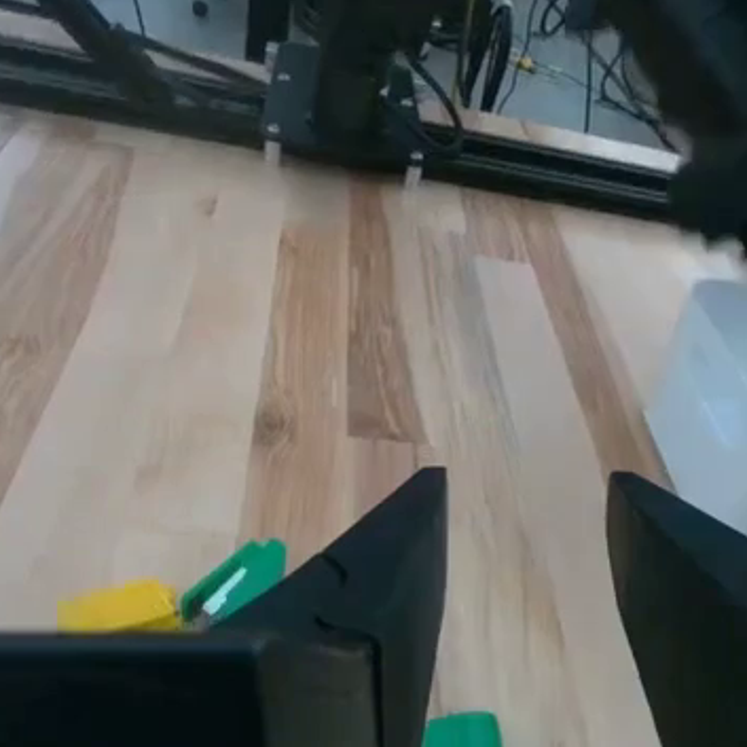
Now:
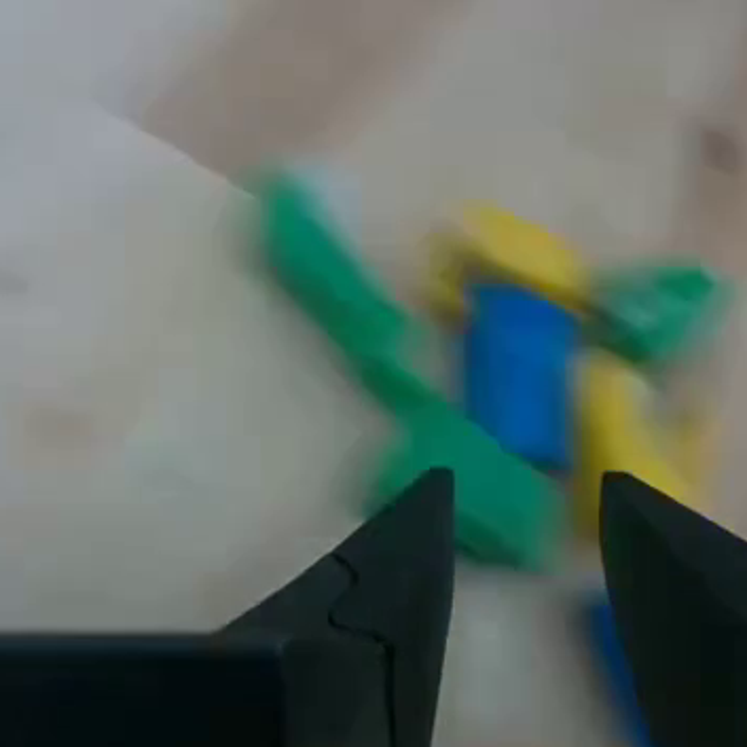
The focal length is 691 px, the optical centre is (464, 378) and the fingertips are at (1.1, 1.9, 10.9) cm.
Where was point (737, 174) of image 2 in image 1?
[282, 440]
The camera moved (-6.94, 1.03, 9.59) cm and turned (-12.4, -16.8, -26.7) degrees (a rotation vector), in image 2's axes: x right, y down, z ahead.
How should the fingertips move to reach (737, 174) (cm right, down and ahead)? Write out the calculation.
Same point in image 1: (282, 440)
Lens distortion: small
Without the rotation = (282, 440) rotated by (12.4, 16.8, 26.7) degrees = (507, 254)
Disparity in x = 507 - 737 = -230 px
Pixels from centre = 507 - 464 = 43 px
Depth = (focal length · move right - pixels from centre · move ahead) / disparity = (691 · (-6.94) - 43 · 9.59) / (-230) = (-4795.54 - 412.37) / (-230) = -5207.91 / (-230) = 22.6 cm
Right of the camera = (x - centre x) · depth / focal length = (737 - 464) · 22.6 / 691 = 8.9 cm
Down from the camera = (y - centre y) · depth / focal length = (174 - 378) · 22.6 / 691 = -6.7 cm
Offset = (right, down, depth) - fingertips = (8.9, -6.7, 22.6) - (1.1, 1.9, 10.9) = (7.8, -8.6, 11.7) cm
Would closing now pinch that exact spot? no
